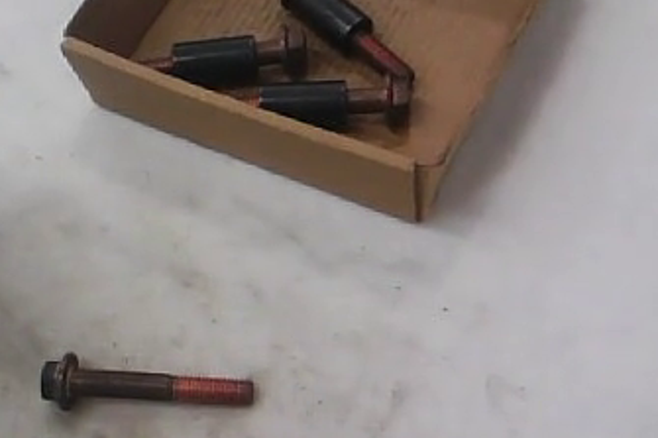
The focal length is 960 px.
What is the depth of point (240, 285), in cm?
35.9
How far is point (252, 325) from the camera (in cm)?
35.0
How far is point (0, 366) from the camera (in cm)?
35.9
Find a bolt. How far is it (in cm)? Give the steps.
Location: (67, 383)
Endpoints: (41, 381), (220, 377)
Apparent span = sqrt((220 - 41)**2 + (381 - 377)**2) = 179 px
Physical span ~ 6.3 cm
Depth = focal length * physical span / apparent span = 960 * 6.3 / 179 = 33.8 cm
